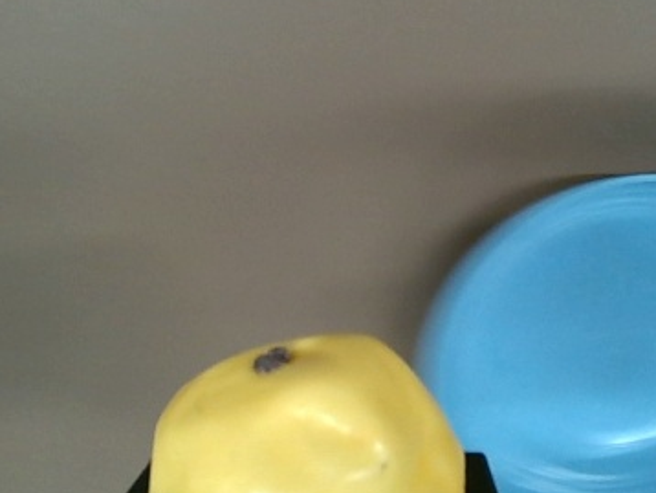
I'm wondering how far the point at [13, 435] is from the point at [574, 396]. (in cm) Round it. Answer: My estimate is 30 cm.
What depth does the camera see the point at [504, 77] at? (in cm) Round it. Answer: Estimated at 31 cm.
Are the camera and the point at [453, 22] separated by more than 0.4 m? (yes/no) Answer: no
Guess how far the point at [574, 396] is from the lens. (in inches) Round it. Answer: 14 in.
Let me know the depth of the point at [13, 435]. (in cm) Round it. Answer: Roughly 40 cm.
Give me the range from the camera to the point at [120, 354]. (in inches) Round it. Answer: Depth: 15 in.
